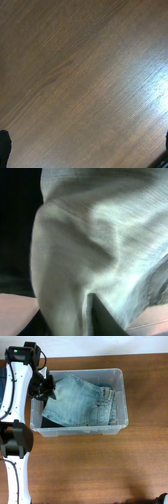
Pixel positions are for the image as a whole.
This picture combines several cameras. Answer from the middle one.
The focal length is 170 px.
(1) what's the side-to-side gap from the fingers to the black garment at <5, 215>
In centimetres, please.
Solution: 7.2 centimetres left or so.
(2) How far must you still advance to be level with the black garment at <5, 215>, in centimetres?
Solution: 10.4 centimetres forward.
